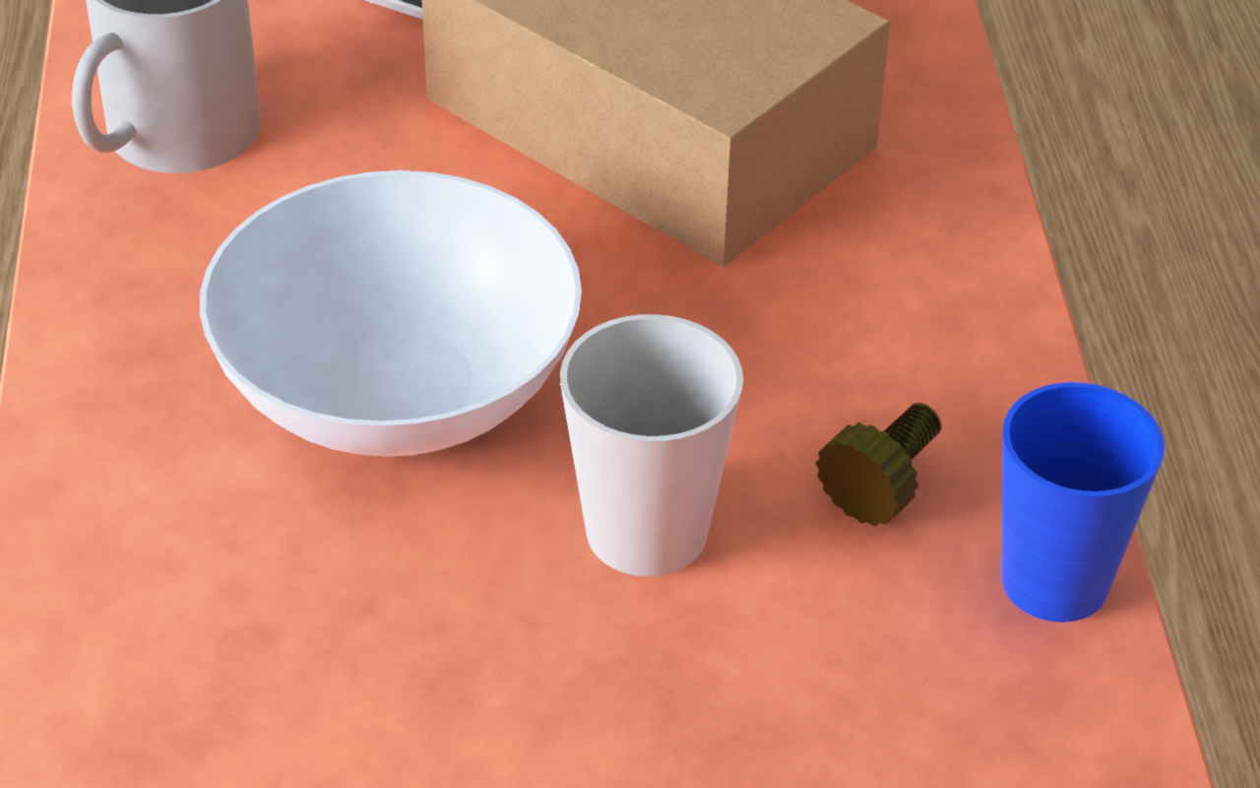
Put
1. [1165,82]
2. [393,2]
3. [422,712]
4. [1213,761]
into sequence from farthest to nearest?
[1165,82] > [1213,761] > [393,2] > [422,712]

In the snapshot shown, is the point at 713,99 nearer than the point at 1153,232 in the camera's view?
Yes

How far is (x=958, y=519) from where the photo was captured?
1.246m

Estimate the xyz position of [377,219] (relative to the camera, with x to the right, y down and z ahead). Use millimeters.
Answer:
(-132, -91, 1337)

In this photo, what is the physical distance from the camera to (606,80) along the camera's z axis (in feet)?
4.451

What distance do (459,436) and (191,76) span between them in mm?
294

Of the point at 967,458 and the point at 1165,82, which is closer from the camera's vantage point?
the point at 967,458

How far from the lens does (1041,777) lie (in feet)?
3.722

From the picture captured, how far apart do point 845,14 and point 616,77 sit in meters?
0.137

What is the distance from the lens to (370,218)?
133.6cm

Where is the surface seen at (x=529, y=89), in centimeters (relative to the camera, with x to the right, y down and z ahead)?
(-5.5, -16.7, 140.6)

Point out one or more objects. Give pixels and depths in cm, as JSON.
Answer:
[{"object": "cup", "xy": [1065, 525], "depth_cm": 114.3}, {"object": "bolt", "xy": [876, 465], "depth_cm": 121.0}]

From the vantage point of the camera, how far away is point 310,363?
4.296 feet

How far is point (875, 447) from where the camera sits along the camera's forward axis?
1.214 meters

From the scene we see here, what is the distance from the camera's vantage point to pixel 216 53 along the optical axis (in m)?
1.383

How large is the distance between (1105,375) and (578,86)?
1.266 meters

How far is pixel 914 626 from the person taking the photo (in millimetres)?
1196

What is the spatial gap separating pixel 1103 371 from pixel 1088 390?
4.541ft
